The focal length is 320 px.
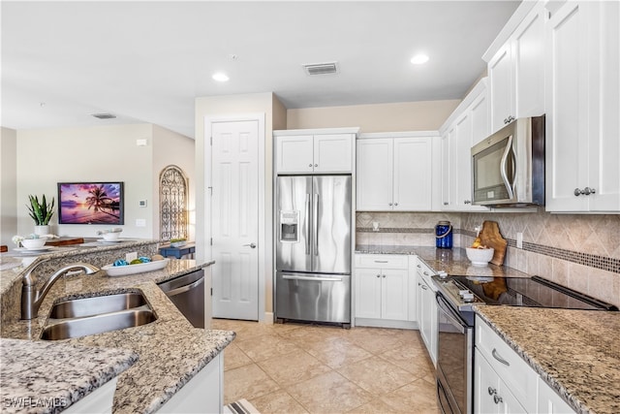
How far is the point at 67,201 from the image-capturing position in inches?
226

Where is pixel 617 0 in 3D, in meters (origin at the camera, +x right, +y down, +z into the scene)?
(0.99, -0.66, 1.04)

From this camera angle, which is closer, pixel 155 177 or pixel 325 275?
pixel 325 275

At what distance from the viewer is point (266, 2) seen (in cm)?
215

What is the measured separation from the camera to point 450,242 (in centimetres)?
381

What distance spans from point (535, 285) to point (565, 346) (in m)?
1.01

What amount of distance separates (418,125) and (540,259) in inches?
95.7

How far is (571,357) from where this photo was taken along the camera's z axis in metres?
0.99

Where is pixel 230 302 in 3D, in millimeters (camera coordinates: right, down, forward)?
(-962, 1154, 3893)

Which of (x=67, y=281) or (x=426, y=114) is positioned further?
(x=426, y=114)

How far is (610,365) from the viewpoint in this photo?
3.08ft

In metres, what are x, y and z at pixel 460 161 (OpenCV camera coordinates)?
(1.36, -0.41, 2.92)

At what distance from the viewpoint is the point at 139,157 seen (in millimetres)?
5574

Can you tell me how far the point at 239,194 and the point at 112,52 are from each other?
6.00 feet

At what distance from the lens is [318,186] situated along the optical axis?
364 cm

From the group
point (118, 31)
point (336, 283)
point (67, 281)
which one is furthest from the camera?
point (336, 283)

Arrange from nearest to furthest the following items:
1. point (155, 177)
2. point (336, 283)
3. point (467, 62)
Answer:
point (467, 62), point (336, 283), point (155, 177)

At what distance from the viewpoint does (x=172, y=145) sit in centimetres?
613

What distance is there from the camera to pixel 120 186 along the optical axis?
559cm

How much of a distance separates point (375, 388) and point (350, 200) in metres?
1.85

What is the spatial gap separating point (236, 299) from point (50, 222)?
4.32 metres

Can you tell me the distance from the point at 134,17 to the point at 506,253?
3.38m

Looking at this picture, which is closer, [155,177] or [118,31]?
[118,31]
